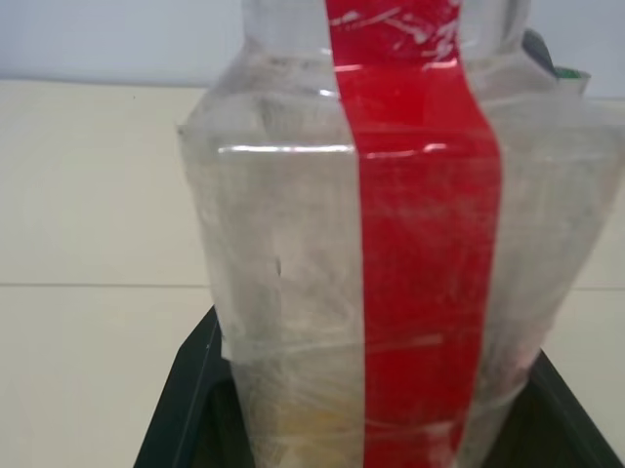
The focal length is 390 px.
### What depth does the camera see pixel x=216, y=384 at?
61 mm.

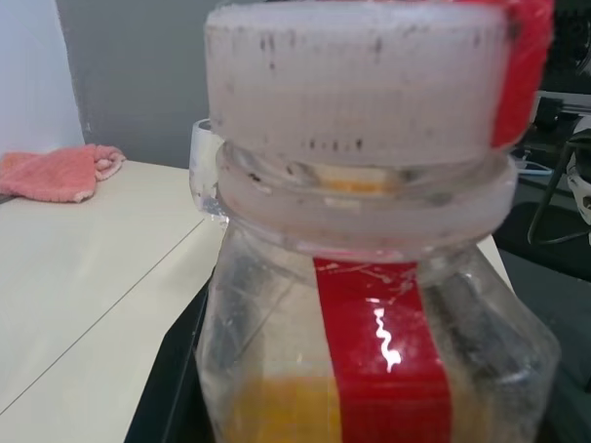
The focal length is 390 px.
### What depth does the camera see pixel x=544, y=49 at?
65 mm.

